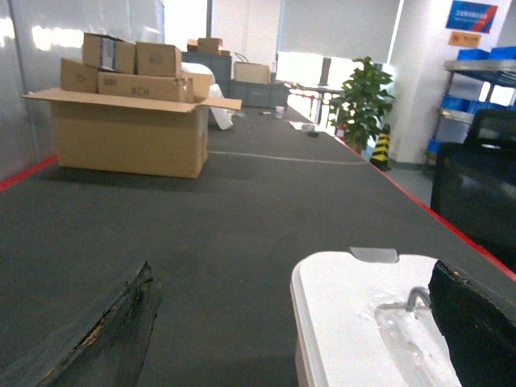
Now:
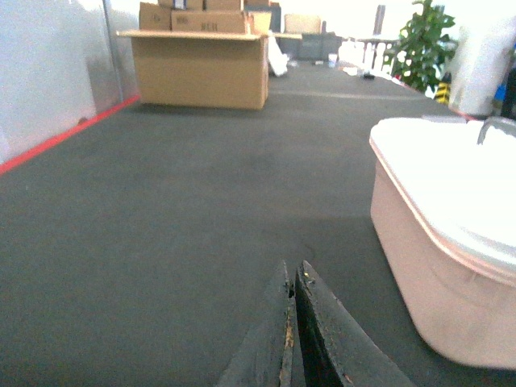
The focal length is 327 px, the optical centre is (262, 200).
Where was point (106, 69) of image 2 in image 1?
[17, 126]
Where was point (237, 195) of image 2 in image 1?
hidden
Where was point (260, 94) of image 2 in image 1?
[195, 163]
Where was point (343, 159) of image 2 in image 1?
[276, 255]
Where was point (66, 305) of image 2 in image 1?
out of view
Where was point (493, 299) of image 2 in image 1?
out of view
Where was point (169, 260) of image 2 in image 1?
out of view
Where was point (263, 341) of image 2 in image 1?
on the gripper
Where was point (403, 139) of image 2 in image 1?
[324, 304]
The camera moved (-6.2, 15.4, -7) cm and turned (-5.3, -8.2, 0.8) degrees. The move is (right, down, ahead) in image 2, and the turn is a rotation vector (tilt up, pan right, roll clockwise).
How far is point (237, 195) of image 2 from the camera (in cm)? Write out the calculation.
In image 1: hidden, so can't triangulate
Estimated depth: about 61.2 cm
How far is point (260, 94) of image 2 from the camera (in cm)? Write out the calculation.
In image 1: (195, 163)
Lens distortion: small
With the camera's turn undone = (195, 163) rotated by (5.3, 8.2, -0.8) degrees = (241, 134)
Parallax in y = 134 - 94 = 40 px
Pixels from centre = 134 - 200 = -66 px
Depth = (focal length * move down - pixels from centre * move ahead) / parallax = (327 * 15.4 - (-66) * (-7)) / 40 = (5035.8 - 462) / 40 = 4573.8 / 40 = 114.3 cm
